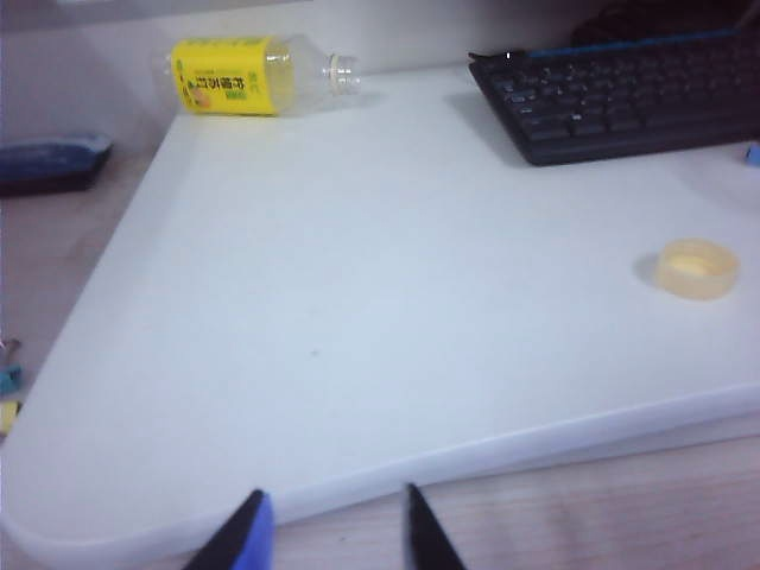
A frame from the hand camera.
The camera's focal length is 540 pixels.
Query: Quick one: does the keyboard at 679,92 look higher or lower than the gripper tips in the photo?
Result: Higher
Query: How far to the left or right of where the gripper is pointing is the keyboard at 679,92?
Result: 21.0 centimetres to the right
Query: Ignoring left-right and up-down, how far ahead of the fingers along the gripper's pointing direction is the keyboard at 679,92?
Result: Roughly 33.9 centimetres
